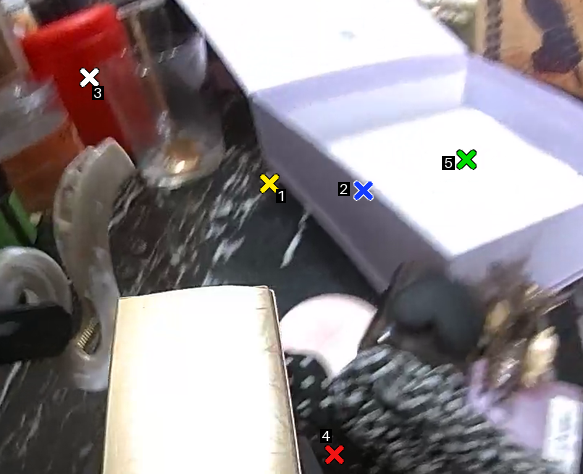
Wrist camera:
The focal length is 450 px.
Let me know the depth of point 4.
14.4 cm
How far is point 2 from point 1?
12.9 cm
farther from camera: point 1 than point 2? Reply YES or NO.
YES
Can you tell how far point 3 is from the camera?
34.7 cm
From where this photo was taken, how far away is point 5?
33.2 cm
